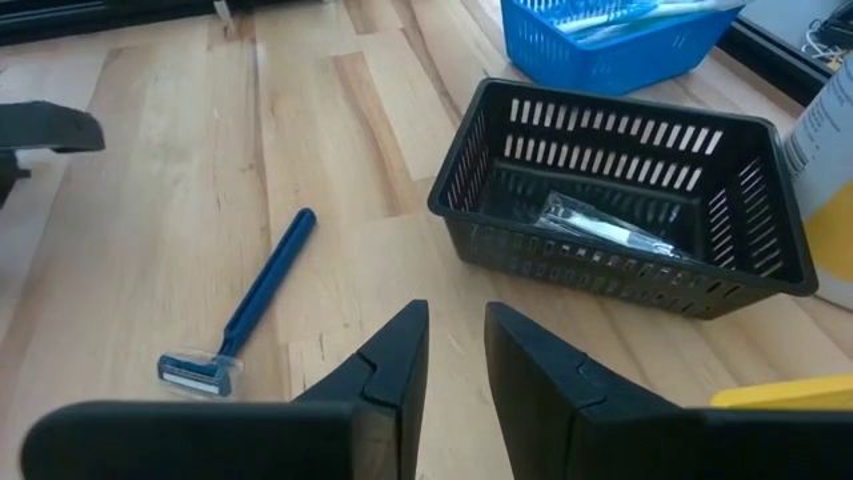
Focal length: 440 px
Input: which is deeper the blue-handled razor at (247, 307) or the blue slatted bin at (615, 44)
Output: the blue slatted bin
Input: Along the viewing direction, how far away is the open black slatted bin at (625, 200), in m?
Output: 0.260 m
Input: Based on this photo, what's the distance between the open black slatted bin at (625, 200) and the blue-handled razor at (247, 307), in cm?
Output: 22.3 cm
